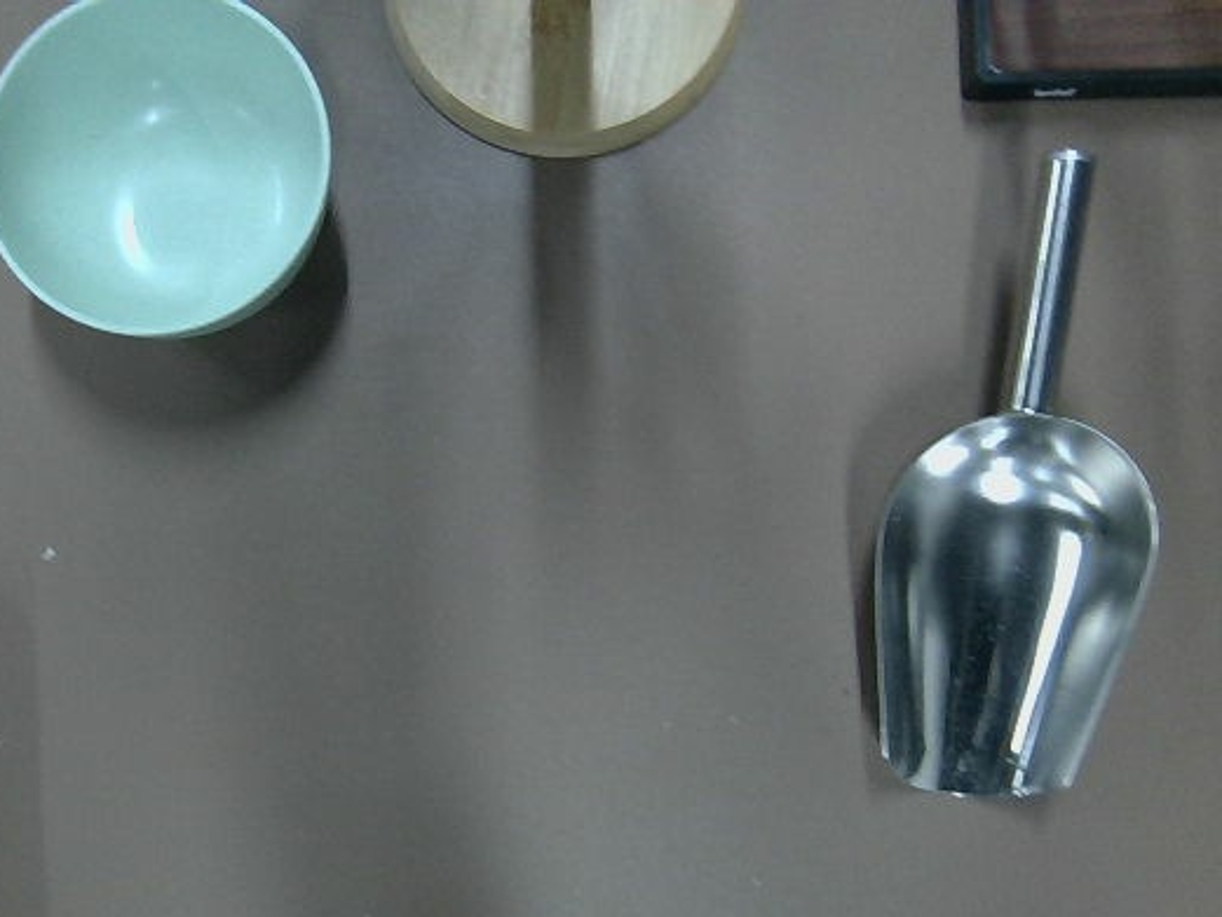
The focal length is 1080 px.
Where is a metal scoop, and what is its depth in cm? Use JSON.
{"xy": [1021, 526], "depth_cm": 39.8}
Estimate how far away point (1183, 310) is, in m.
0.432
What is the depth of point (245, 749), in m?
0.444
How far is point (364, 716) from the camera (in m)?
0.442
